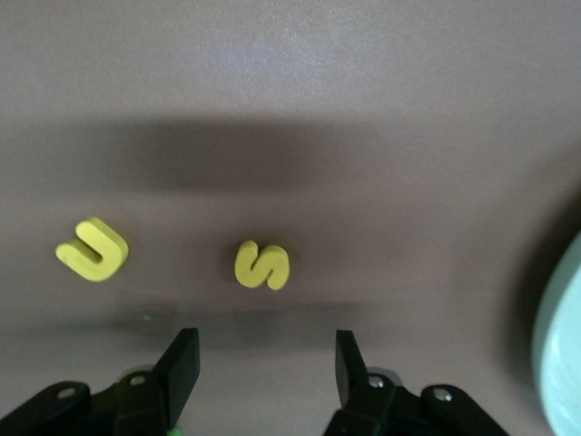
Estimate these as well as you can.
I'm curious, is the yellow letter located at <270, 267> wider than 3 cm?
no

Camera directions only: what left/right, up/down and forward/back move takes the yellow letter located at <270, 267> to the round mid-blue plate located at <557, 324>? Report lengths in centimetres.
12.4 cm to the right, 2.4 cm down, 0.9 cm back

